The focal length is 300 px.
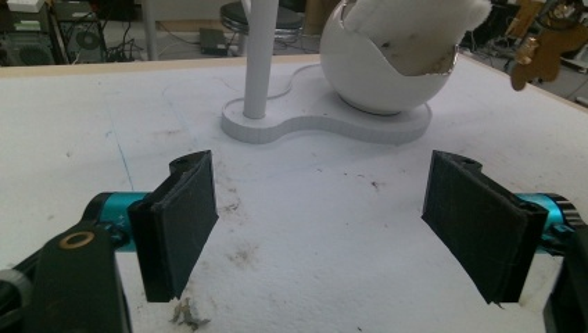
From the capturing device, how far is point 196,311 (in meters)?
0.149

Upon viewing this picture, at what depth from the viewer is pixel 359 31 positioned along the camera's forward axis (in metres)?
0.266

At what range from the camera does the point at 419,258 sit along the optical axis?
0.199 metres

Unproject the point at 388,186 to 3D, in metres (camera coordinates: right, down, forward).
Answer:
(0.079, 0.017, 0.253)

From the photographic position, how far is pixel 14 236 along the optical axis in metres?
0.163

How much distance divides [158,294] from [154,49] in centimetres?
183.9

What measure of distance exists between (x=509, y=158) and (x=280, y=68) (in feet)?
0.930

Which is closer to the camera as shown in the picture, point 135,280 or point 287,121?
point 135,280

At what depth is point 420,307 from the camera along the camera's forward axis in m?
0.172

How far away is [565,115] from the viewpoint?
46.2 cm

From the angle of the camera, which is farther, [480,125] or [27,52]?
[27,52]

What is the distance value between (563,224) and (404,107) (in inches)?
9.73

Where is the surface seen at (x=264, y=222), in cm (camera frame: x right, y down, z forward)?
(-2.0, 3.7, 20.0)

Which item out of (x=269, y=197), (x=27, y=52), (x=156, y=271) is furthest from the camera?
(x=27, y=52)

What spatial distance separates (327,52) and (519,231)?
264 millimetres

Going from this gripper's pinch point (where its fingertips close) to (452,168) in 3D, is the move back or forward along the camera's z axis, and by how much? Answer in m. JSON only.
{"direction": "back", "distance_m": 0.024}

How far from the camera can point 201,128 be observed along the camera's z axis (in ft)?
0.891

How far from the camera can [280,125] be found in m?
0.277

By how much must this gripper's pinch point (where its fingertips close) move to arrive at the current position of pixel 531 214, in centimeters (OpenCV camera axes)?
(4.2, 0.3, -4.9)

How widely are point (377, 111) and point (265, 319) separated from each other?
0.755ft

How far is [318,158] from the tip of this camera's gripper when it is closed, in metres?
0.153

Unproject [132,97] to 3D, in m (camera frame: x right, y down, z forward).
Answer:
(-0.158, -0.067, 0.291)

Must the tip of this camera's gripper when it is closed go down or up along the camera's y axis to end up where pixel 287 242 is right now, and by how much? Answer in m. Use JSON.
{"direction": "down", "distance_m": 0.040}

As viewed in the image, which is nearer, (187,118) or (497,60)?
(187,118)

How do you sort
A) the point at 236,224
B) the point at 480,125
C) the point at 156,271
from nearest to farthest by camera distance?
the point at 156,271 → the point at 236,224 → the point at 480,125

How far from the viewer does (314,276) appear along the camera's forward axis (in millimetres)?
175

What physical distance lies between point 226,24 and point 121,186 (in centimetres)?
101.3
